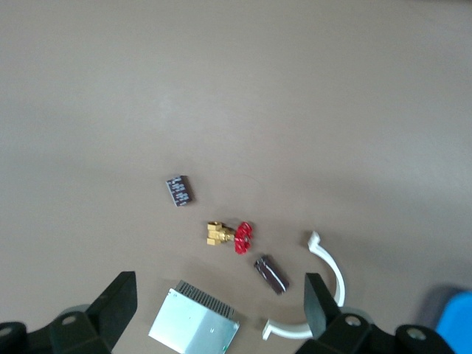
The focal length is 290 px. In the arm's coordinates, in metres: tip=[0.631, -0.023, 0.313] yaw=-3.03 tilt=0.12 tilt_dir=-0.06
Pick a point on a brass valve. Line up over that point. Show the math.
Brass valve: pixel (220, 234)
Spot straight below the gripper: (254, 204)
Gap right in the picture ≈ -0.055 m
Gap up in the picture ≈ -0.046 m
Picture right, in the arm's axes = (cos(yaw), sin(yaw)) = (cos(-3.03), sin(-3.03)) = (-0.994, -0.111)
Picture up, in the arm's axes = (-sin(yaw), cos(yaw)) = (0.111, -0.994)
Move = gap right * picture right + gap up * picture up = -0.055 * (-0.994, -0.111) + (-0.046) * (0.111, -0.994) = (0.050, 0.052) m
New position = tip + move = (0.631, -0.023) + (0.050, 0.052) = (0.681, 0.029) m
Length of the move = sqrt(0.050^2 + 0.052^2) = 0.072 m
Already lined up (within 0.02 m)? 0.072 >= 0.02, so no
